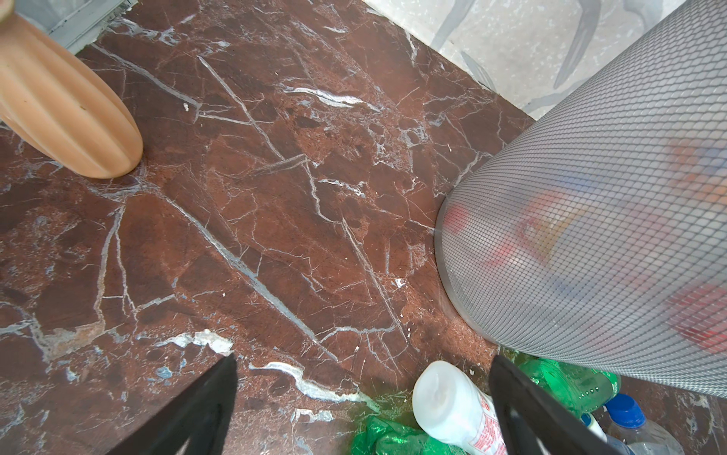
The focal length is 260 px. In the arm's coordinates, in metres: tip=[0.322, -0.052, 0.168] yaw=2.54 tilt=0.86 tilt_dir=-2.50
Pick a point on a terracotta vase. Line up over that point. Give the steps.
Terracotta vase: at (61, 108)
Where the gripper would land: (300, 344)
Offset right in the image ≈ -0.161 m
Offset up in the image ≈ 0.132 m
Image right, in the arm's axes = (cos(yaw), sin(yaw)) = (cos(2.54), sin(2.54)) = (-0.824, 0.566)
Image up, in the arm's axes = (-sin(yaw), cos(yaw)) = (-0.566, -0.824)
Move = offset right * image right + offset up * image up = -0.161 * (-0.824, 0.566) + 0.132 * (-0.566, -0.824) = (0.058, -0.200) m
Target = tip + move = (0.322, -0.052) + (0.058, -0.200) = (0.380, -0.252) m
Distance to move = sqrt(0.058^2 + (-0.200)^2) = 0.208 m
Lined up already (within 0.02 m)? 0.208 >= 0.02, so no
